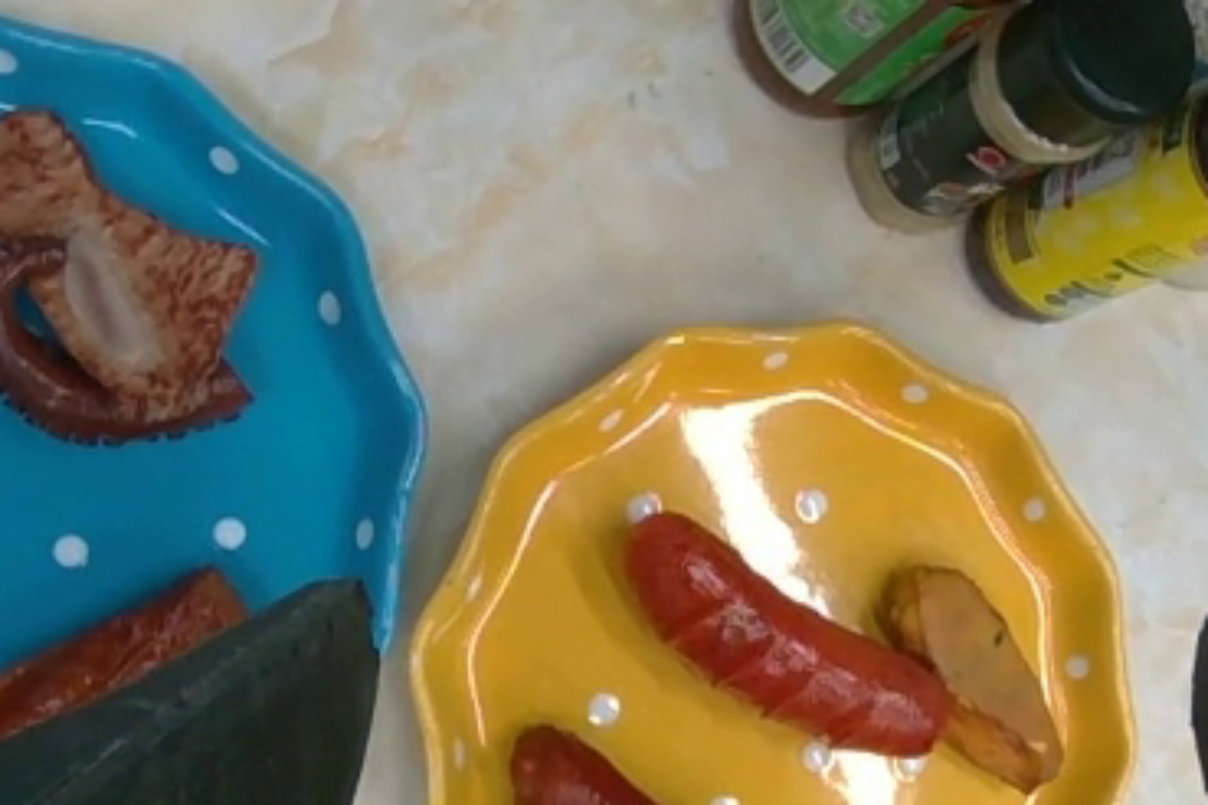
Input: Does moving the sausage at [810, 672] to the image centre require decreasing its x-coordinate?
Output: yes
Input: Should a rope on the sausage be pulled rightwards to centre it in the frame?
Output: no
